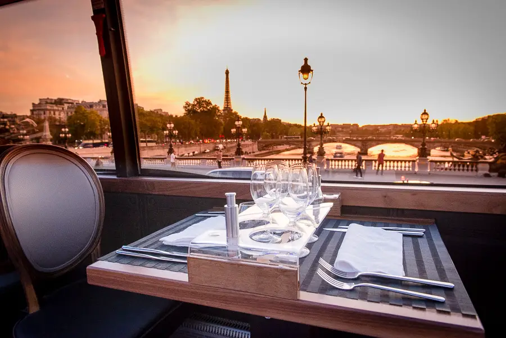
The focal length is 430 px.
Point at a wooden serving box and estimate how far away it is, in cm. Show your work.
Position in the image: (245, 276)
Opposite edges: (188, 267), (298, 284)
Apparent size = sqrt((298 - 188)**2 + (284 - 267)**2) = 111 px
True size ~ 15.0 cm
Depth = focal length * true size / apparent size = 430 * 15.0 / 111 = 58.1 cm
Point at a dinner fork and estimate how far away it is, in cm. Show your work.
Position in the image: (381, 275)
Opposite edges: (319, 262), (454, 286)
Apparent size = sqrt((454 - 319)**2 + (286 - 262)**2) = 137 px
True size ~ 19.9 cm
Depth = focal length * true size / apparent size = 430 * 19.9 / 137 = 62.5 cm
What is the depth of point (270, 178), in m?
0.742
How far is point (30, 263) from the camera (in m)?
0.850
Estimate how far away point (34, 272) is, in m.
0.860
